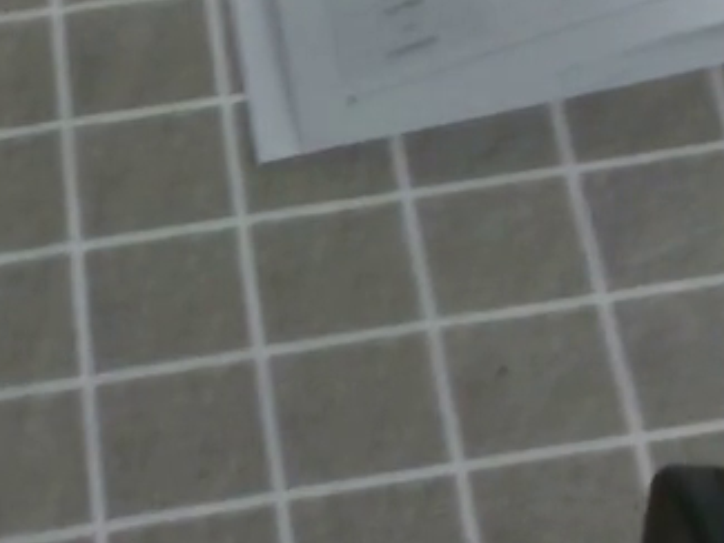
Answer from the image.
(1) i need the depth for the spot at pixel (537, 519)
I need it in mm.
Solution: about 376 mm
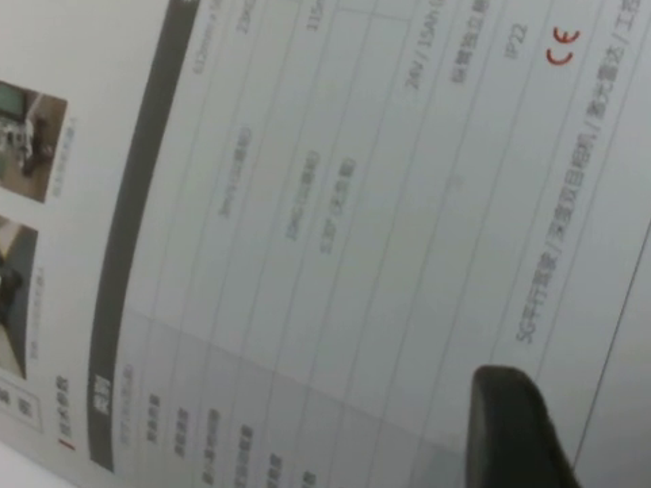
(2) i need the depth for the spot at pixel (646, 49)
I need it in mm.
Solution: about 134 mm
